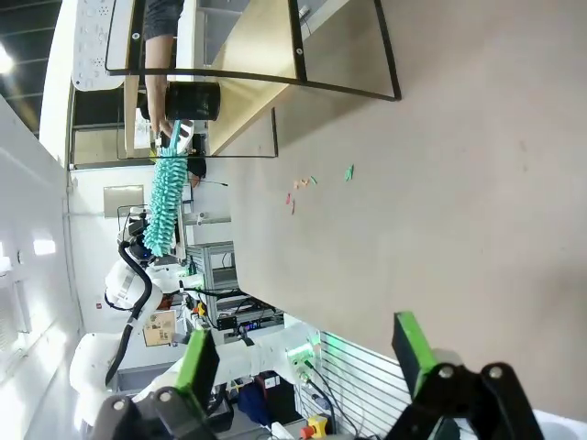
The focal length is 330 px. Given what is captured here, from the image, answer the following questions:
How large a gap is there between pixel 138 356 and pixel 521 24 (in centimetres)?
621.9

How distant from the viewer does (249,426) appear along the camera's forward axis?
3.502 meters

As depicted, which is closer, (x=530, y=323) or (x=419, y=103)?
(x=530, y=323)

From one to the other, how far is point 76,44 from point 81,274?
6.311m

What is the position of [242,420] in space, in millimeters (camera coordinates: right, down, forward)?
(-626, 2342, 3491)

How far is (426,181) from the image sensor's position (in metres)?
0.395

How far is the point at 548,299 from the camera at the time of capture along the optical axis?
0.255 m

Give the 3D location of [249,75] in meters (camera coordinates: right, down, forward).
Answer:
(-0.048, -0.162, 0.328)

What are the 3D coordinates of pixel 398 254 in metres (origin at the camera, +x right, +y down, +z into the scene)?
(0.147, 0.040, 0.452)

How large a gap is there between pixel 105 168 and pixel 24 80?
2.564 meters

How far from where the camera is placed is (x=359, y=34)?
0.463 metres

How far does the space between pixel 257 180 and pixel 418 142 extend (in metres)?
0.557

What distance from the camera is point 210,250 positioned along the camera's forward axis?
243.6cm

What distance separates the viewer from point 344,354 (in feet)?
2.772

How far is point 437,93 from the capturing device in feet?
1.175

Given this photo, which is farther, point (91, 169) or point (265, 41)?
point (91, 169)

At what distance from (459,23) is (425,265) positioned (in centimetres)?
31.0

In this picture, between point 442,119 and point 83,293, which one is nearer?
point 442,119

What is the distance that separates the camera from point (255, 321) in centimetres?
261.9

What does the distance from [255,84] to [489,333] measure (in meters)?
0.443

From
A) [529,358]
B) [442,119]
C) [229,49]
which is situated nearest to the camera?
[529,358]

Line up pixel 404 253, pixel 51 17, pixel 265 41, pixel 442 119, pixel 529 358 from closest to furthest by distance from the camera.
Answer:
1. pixel 529 358
2. pixel 442 119
3. pixel 265 41
4. pixel 404 253
5. pixel 51 17

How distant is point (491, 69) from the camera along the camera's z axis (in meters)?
0.286
